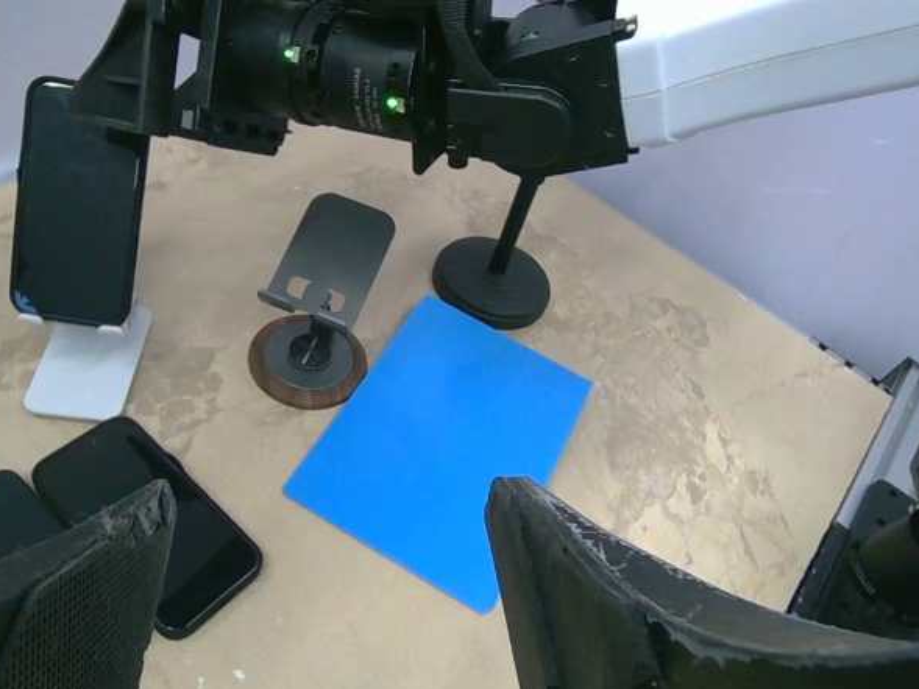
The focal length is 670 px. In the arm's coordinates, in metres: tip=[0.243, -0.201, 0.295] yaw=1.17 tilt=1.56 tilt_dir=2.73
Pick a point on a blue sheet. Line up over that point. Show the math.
Blue sheet: at (459, 413)
Going straight down, the gripper lands: below the picture
Error right in the picture ≈ 0.118 m
Error up in the picture ≈ 0.247 m
Picture right, in the arm's axes = (cos(yaw), sin(yaw)) = (cos(1.17), sin(1.17)) = (0.390, 0.921)
Picture up, in the arm's axes = (-sin(yaw), cos(yaw)) = (-0.921, 0.390)
Move = error right × picture right + error up × picture up = 0.118 × (0.390, 0.921) + 0.247 × (-0.921, 0.390) = (-0.181, 0.205) m
New position = tip + move = (0.243, -0.201) + (-0.181, 0.205) = (0.062, 0.004) m
Distance to move = √((-0.181)² + 0.205²) = 0.273 m
Lined up before moving (within 0.02 m)? 0.273 ≥ 0.02, so no
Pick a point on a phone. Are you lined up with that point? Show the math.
Phone: at (81, 167)
Going straight down, the gripper lands: below the picture
Error right in the picture ≈ -0.159 m
Error up in the picture ≈ 0.298 m
Picture right, in the arm's axes = (cos(yaw), sin(yaw)) = (cos(1.17), sin(1.17)) = (0.390, 0.921)
Picture up, in the arm's axes = (-sin(yaw), cos(yaw)) = (-0.921, 0.390)
Move = error right × picture right + error up × picture up = -0.159 × (0.390, 0.921) + 0.298 × (-0.921, 0.390) = (-0.336, -0.030) m
New position = tip + move = (0.243, -0.201) + (-0.336, -0.030) = (-0.093, -0.231) m
Distance to move = √((-0.336)² + (-0.030)²) = 0.337 m
Lined up (within 0.02 m)? 0.337 ≥ 0.02, so no
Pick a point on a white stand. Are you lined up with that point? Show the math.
White stand: at (78, 390)
Going straight down, the gripper lands: below the picture
Error right in the picture ≈ -0.160 m
Error up in the picture ≈ 0.227 m
Picture right, in the arm's axes = (cos(yaw), sin(yaw)) = (cos(1.17), sin(1.17)) = (0.390, 0.921)
Picture up, in the arm's axes = (-sin(yaw), cos(yaw)) = (-0.921, 0.390)
Move = error right × picture right + error up × picture up = -0.160 × (0.390, 0.921) + 0.227 × (-0.921, 0.390) = (-0.271, -0.059) m
New position = tip + move = (0.243, -0.201) + (-0.271, -0.059) = (-0.028, -0.260) m
Distance to move = √((-0.271)² + (-0.059)²) = 0.277 m
Lined up (within 0.02 m)? 0.277 ≥ 0.02, so no
